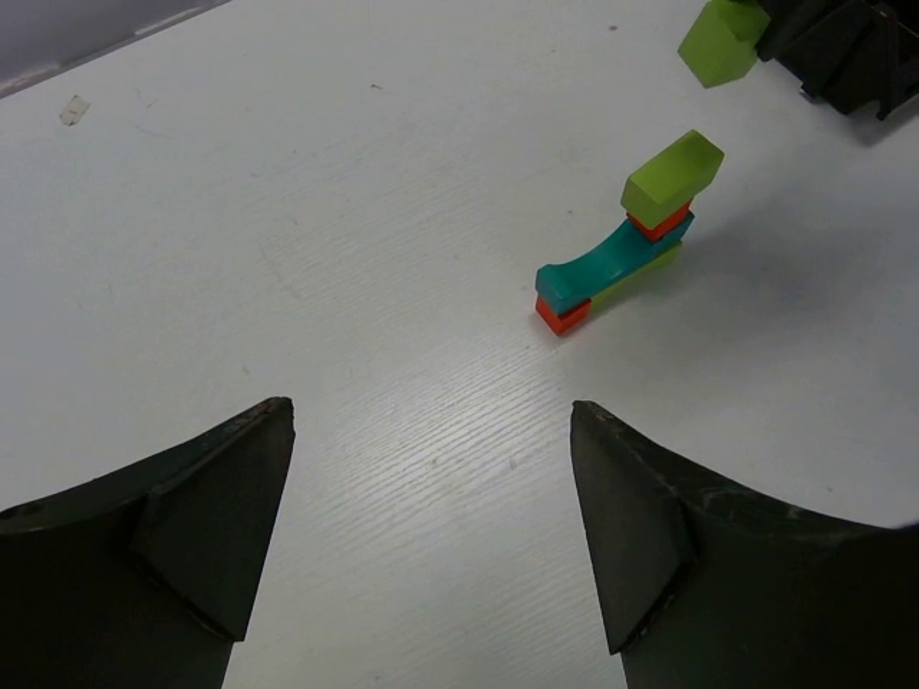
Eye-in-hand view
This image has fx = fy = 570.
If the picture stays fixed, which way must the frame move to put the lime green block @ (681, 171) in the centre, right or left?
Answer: right
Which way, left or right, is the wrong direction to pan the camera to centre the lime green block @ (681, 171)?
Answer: left
